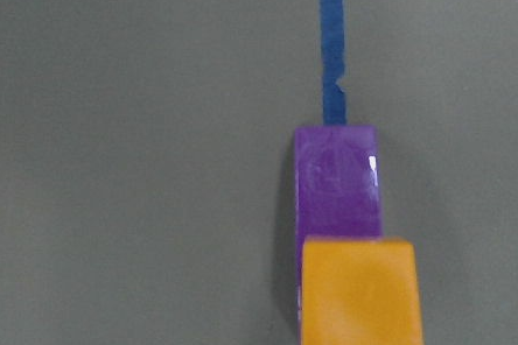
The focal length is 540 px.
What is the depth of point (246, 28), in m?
0.23
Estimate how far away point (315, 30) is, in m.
0.23
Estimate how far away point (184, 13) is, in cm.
22.6
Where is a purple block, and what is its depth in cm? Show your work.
Location: (338, 205)
Edges: (297, 211), (380, 210)
Span in the image = sqrt((380 - 297)^2 + (211 - 210)^2) = 83 px
Physical span: about 3.0 cm
Depth = focal length * physical span / span in the image = 540 * 3.0 / 83 = 19.5 cm
